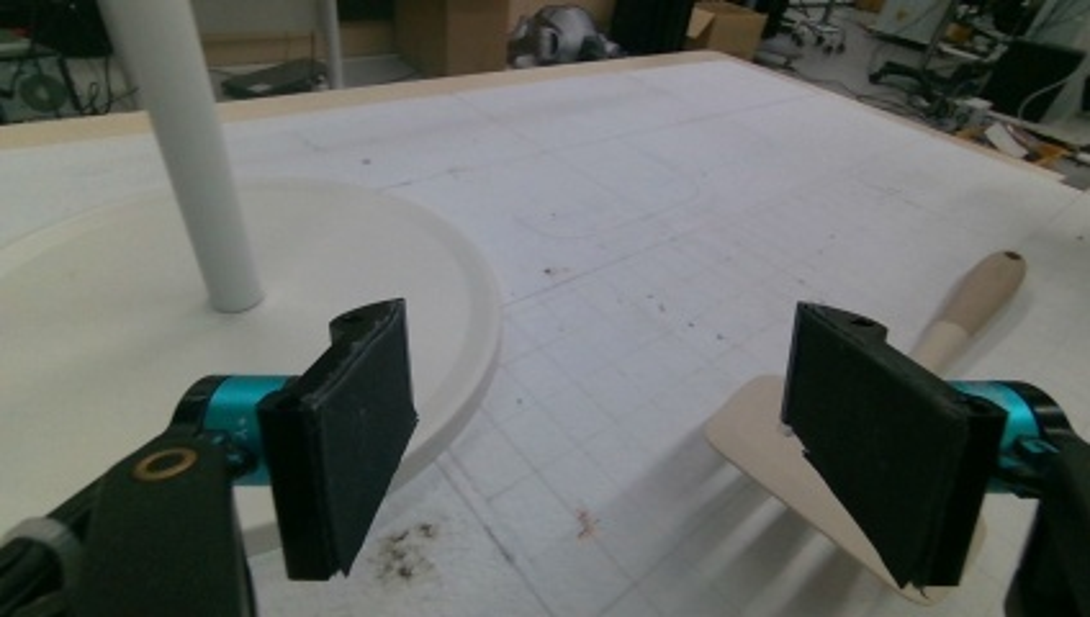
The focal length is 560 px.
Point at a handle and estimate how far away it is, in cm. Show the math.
Pixel: (988, 284)
Edges: (952, 294), (984, 323)
Span in the image = √((984 − 952)² + (323 − 294)²) = 43 px
Physical span ≈ 2.1 cm
Depth = focal length × physical span ÷ span in the image = 560 × 2.1 ÷ 43 = 27.3 cm
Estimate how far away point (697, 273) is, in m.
0.30
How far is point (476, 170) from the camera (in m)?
0.36
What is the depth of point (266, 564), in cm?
15.5
